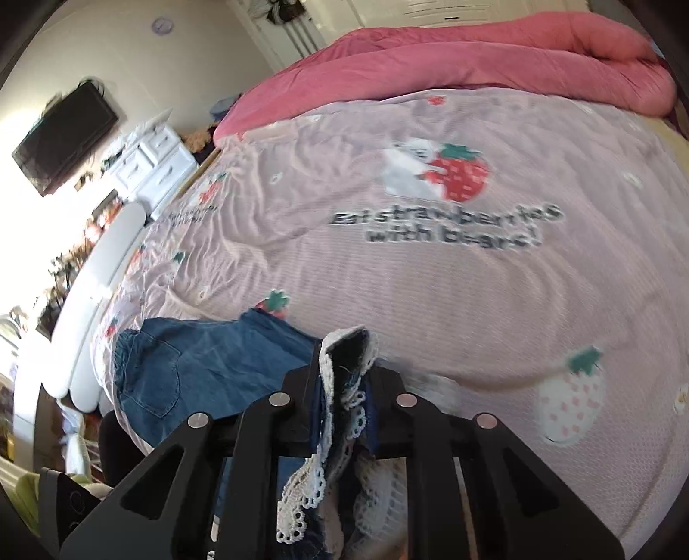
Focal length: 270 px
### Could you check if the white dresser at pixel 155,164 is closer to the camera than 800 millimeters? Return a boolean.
false

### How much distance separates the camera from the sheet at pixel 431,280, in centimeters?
22.4 centimeters

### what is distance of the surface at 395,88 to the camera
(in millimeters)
456 millimeters

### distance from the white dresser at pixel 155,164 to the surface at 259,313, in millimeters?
1654 millimeters

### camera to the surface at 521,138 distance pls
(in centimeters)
26.4 centimeters

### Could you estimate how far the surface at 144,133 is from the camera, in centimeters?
108.4 centimeters

